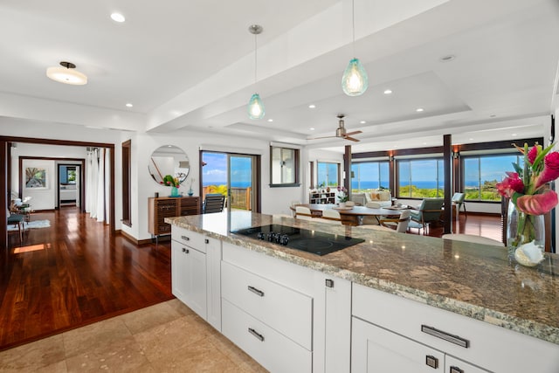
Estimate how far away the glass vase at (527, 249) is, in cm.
128.5
